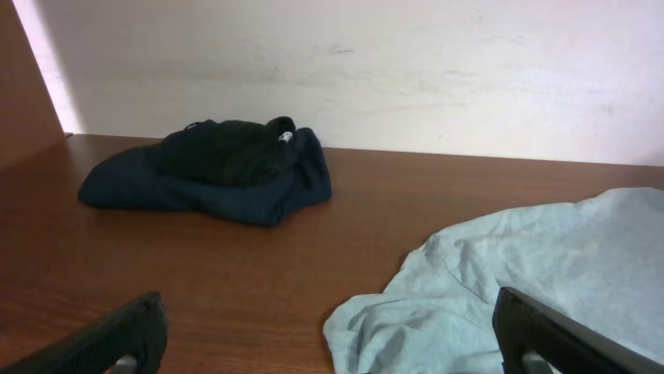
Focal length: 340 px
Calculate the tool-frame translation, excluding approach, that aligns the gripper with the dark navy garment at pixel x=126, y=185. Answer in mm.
253 mm left; 106 mm down.

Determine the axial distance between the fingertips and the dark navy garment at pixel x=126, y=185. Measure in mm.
298 mm.

